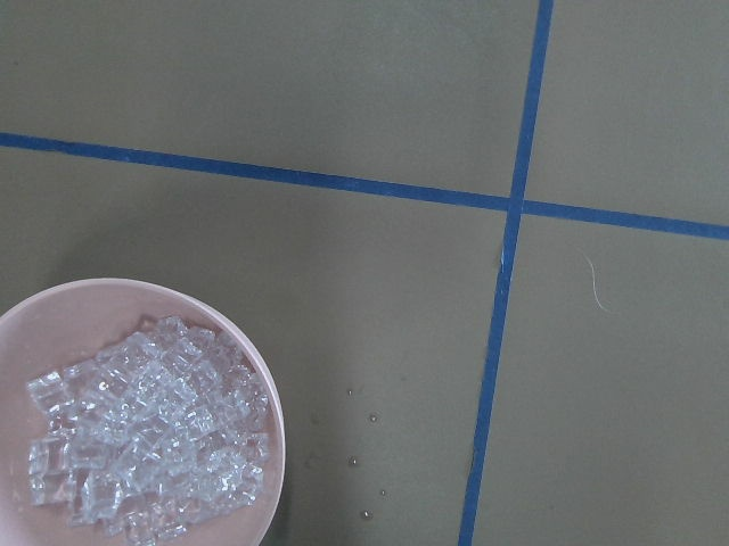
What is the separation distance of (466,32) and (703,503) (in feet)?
1.285

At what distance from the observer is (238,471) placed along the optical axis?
0.353 meters

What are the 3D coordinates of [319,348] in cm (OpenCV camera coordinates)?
(-3.5, 5.8, 39.6)

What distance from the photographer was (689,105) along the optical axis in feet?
1.241

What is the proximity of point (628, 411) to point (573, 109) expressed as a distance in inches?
8.90

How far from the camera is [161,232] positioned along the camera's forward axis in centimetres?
39.5

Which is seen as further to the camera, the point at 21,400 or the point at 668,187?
the point at 668,187

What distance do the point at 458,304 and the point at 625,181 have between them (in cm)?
15.0

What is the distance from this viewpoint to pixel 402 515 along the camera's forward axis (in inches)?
15.74

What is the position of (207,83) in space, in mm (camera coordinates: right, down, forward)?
(-117, -139, 389)

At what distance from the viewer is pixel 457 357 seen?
0.393 metres

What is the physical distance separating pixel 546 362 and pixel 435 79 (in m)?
0.224

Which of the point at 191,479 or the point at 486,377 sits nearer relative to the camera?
the point at 191,479

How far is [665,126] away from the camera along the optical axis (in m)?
0.380

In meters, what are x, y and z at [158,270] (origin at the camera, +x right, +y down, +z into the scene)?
(-0.156, -0.001, 0.397)

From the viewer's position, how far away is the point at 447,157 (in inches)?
15.18

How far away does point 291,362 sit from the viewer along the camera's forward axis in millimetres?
397

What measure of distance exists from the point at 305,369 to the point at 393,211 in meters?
0.136

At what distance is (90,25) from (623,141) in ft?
1.315

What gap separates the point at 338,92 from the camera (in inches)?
15.19
